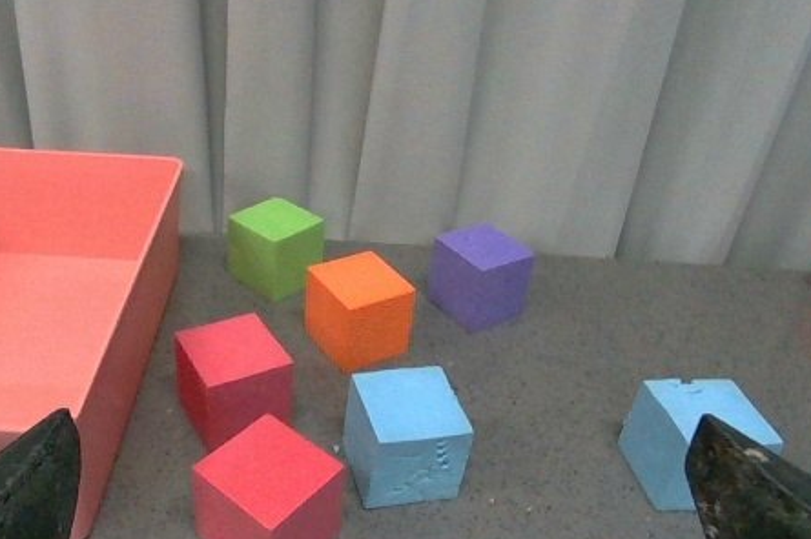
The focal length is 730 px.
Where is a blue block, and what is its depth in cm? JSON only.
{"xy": [407, 427], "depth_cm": 42.2}
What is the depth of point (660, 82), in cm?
63.0
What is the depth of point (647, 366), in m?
0.581
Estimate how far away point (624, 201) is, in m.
0.696
